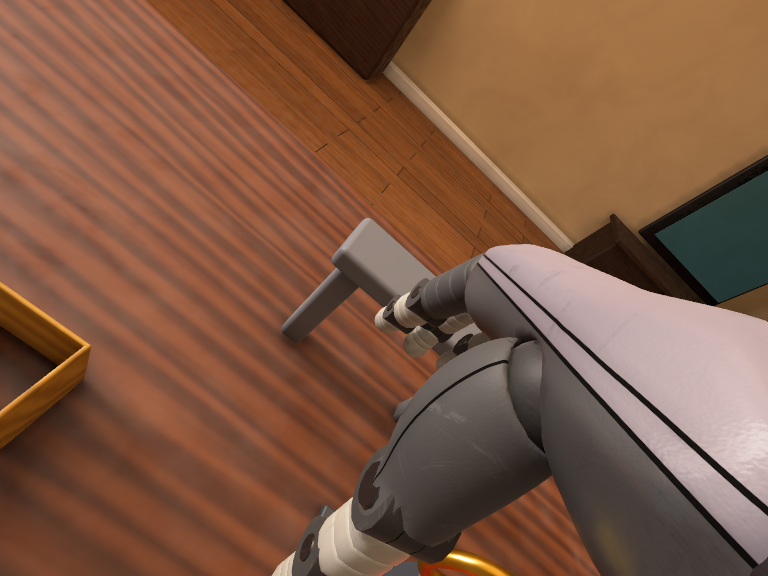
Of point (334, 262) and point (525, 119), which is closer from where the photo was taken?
point (334, 262)

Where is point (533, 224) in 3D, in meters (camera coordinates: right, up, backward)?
(1.207, 0.513, -3.122)

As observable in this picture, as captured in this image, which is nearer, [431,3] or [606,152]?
[431,3]

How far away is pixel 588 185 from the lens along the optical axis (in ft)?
9.532

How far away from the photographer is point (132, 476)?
0.244m

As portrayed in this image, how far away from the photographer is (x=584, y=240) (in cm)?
306.1

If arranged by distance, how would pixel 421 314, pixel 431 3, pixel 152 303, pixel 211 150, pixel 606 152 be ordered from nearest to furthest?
pixel 421 314
pixel 152 303
pixel 211 150
pixel 431 3
pixel 606 152

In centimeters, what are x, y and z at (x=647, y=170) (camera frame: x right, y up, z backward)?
(185.2, 82.6, -271.8)

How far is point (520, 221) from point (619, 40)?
1.239 metres

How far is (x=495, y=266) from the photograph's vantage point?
4.30 inches

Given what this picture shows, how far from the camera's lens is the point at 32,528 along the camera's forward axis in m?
0.209

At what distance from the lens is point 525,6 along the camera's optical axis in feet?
7.921

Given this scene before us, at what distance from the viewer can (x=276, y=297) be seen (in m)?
0.375

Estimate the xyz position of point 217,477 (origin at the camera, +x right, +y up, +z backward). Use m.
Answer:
(-0.117, -0.133, -0.271)

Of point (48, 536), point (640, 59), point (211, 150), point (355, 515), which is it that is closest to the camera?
point (355, 515)

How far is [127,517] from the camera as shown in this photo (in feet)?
0.766

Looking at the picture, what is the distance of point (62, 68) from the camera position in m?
0.363

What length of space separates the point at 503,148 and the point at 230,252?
9.764 feet

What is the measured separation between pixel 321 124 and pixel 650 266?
245.2 cm

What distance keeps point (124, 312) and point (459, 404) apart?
0.299m

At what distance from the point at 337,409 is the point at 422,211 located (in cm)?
193.1

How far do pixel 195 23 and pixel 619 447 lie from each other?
2.366m
